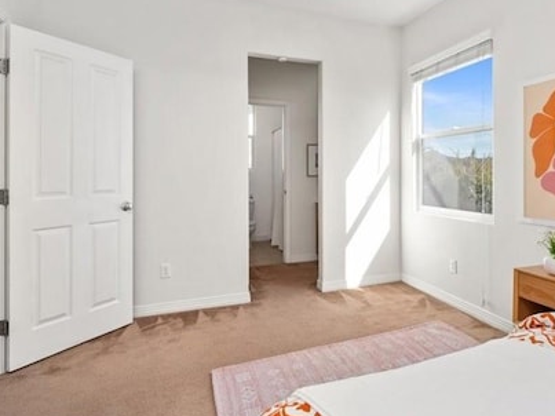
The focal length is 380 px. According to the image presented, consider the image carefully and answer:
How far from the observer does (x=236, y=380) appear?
7.30 feet

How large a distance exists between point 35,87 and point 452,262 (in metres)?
3.36

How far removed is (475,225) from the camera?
9.74 feet

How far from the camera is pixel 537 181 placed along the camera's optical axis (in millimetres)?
2372

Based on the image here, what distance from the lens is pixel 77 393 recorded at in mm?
2202

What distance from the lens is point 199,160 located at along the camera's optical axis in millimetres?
3357

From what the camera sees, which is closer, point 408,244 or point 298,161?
point 408,244

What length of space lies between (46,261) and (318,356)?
1.83 m

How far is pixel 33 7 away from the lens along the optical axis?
2.78 meters

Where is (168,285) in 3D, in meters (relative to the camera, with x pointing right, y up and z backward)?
(-0.89, -0.64, -3.36)

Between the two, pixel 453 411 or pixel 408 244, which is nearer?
pixel 453 411

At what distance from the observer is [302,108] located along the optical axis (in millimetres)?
5022

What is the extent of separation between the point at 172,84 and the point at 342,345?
2451 mm

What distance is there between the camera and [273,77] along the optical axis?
481 cm

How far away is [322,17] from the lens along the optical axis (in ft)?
11.7

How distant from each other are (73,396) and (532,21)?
11.7 feet

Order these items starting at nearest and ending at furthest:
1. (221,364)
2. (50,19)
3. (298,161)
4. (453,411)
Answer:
(453,411) → (221,364) → (50,19) → (298,161)

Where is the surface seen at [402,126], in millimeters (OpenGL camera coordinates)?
(1346, 878, -3863)

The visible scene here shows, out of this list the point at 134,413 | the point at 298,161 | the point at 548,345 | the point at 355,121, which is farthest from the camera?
the point at 298,161

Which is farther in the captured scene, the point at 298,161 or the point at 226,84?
the point at 298,161

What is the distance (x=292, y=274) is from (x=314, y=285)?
0.52m

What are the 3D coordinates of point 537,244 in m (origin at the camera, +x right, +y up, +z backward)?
(1.76, -0.25, -2.42)

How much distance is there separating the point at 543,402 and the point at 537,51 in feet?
7.96
